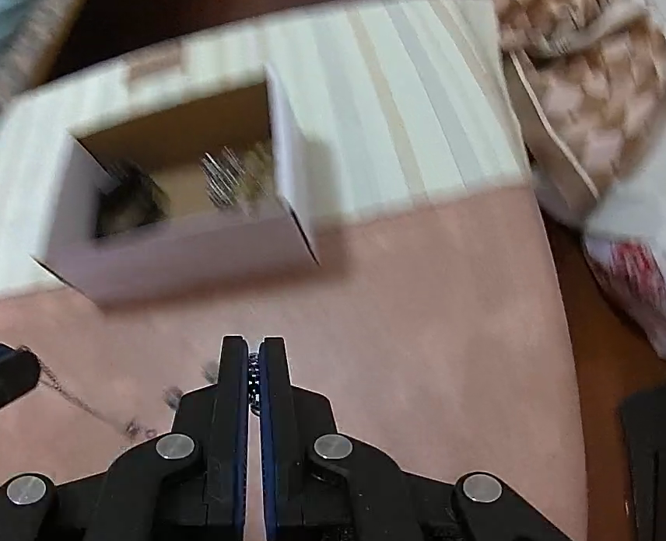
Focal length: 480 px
**Tell me whether point x=299, y=454 is closer to the camera than point x=369, y=148. Answer yes or no.**
yes

**In terms of distance to the camera, which is greater: point x=538, y=173 or point x=126, y=394?**
point x=538, y=173

**Could you estimate how far point x=340, y=242 is from the camera, in cm?**
32.4 cm

**distance from camera to point x=33, y=270, in cm?**
36.7 cm

**Say the depth of point x=435, y=263. In cm, please.**
30.4 cm

